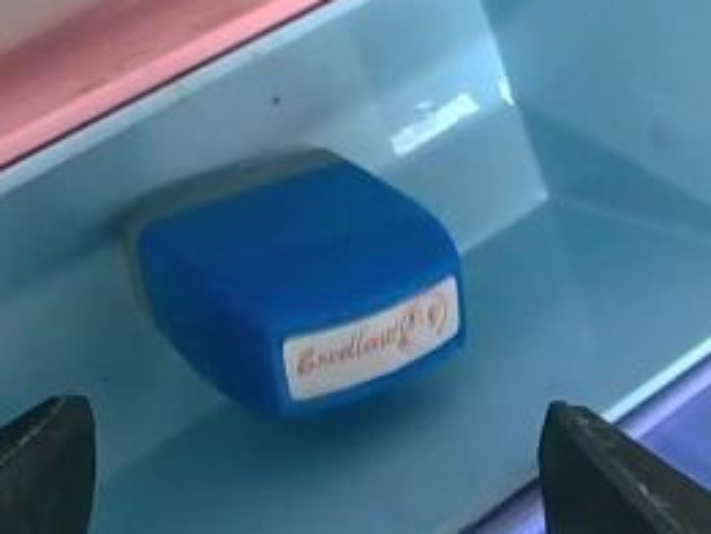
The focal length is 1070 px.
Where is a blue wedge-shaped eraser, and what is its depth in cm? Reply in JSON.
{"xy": [295, 292], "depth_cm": 16.2}
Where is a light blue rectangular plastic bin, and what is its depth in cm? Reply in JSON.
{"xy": [655, 47], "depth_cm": 17.5}
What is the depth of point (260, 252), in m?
0.172
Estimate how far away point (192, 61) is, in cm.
11.8
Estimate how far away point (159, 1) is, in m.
0.172
